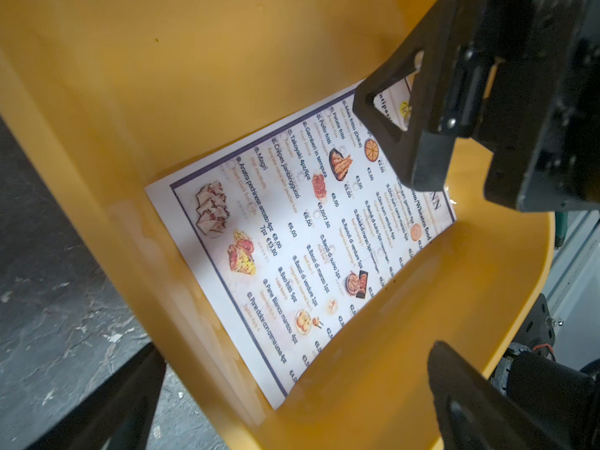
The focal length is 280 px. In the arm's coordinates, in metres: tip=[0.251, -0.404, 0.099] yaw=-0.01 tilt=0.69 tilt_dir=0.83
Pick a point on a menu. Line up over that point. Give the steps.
Menu: at (294, 218)
Going straight down, the gripper lands at: (228, 295)
Error right in the picture ≈ 0.043 m
Error up in the picture ≈ 0.040 m
Picture right, in the arm's axes = (cos(yaw), sin(yaw)) = (cos(-0.01), sin(-0.01)) = (1.000, -0.010)
Picture up, in the arm's axes = (-sin(yaw), cos(yaw)) = (0.010, 1.000)
Move = error right * picture right + error up * picture up = 0.043 * (1.000, -0.010) + 0.040 * (0.010, 1.000) = (0.043, 0.040) m
Goal = tip + move = (0.251, -0.404) + (0.043, 0.040) = (0.294, -0.364) m
Length of the move = sqrt(0.043^2 + 0.040^2) = 0.059 m
Lined up before the move (within 0.02 m)? 0.059 >= 0.02, so no
